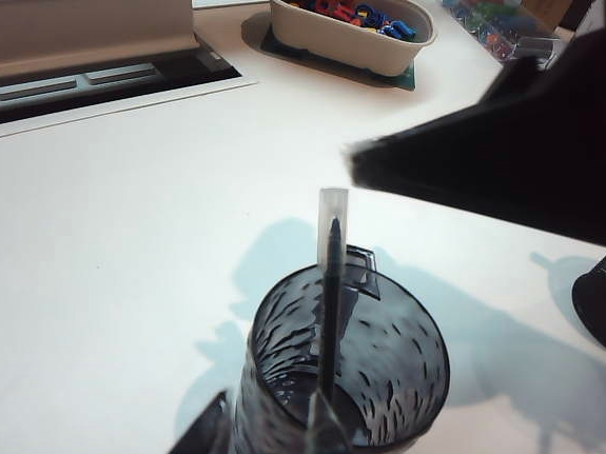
Under 8.7 inches from the camera, point x=467, y=114?

Yes.

how far is it point x=299, y=28 to point x=559, y=209

The segment joining point x=299, y=28 and point x=559, y=209 has a length of 16.3 inches.

Which has the larger depth value, point x=299, y=28 or point x=292, y=323?

Of point x=299, y=28 and point x=292, y=323, the one farther from the camera is point x=299, y=28.

How far is point x=10, y=181 away from point x=13, y=4?

A string stretched from point x=10, y=181 to point x=13, y=4 would measure 6.9 inches.

So how far is point x=365, y=370 from point x=292, y=323?

The Euclidean distance from point x=365, y=370 to point x=292, y=323 measures 1.9 inches.

please estimate depth for point x=10, y=181

Point x=10, y=181 is at a depth of 13.0 inches.

What distance separates point x=13, y=4 from the camera?

The distance from the camera to point x=13, y=4 is 15.8 inches.

